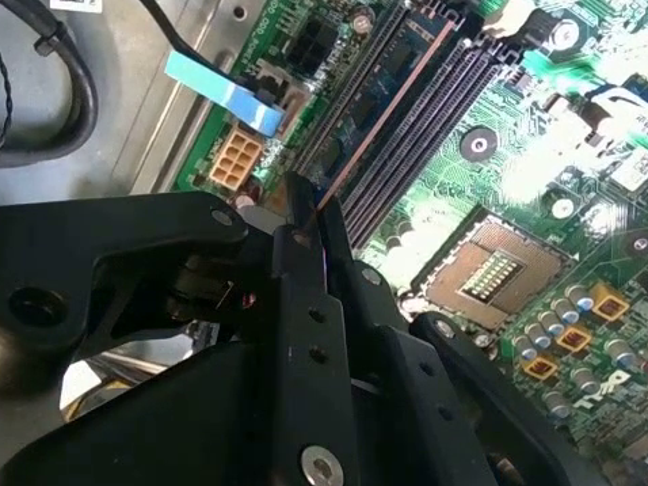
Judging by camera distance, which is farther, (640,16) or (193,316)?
(640,16)

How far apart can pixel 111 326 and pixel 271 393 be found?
0.037 m

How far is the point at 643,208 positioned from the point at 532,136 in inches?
2.04

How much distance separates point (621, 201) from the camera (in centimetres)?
19.1

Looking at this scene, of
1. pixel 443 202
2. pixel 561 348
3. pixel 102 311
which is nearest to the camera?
pixel 102 311

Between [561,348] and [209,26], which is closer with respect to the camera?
[209,26]

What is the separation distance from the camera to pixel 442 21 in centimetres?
14.5

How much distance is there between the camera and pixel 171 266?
101 millimetres

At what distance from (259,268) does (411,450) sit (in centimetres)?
5.1

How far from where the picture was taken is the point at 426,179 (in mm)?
183

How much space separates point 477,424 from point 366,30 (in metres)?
0.105

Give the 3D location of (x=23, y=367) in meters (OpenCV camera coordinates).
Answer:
(-0.036, 0.015, 0.063)

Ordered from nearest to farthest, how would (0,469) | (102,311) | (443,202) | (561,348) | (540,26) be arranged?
1. (0,469)
2. (102,311)
3. (540,26)
4. (443,202)
5. (561,348)

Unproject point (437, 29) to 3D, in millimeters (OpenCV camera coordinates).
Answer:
(31, -59, 148)

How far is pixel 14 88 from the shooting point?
17.3 centimetres

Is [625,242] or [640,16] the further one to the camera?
[625,242]

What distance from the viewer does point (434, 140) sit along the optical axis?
16.9cm

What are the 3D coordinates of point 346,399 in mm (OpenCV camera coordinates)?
(3, 22, 78)

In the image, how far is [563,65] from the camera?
164 millimetres

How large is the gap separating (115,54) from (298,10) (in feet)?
0.210

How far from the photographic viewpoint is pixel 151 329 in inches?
3.96

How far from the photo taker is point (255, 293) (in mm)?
111

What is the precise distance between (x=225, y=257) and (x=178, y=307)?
1.4 cm
